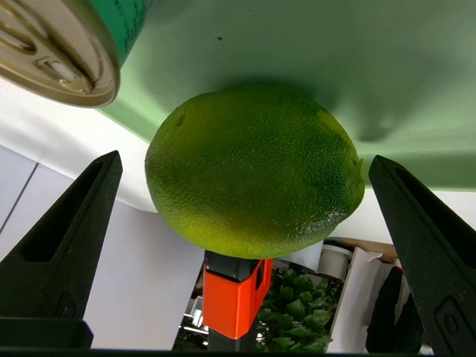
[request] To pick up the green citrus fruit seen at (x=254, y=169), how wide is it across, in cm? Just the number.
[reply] 6.9
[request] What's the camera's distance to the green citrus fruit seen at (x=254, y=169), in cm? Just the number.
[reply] 9.3
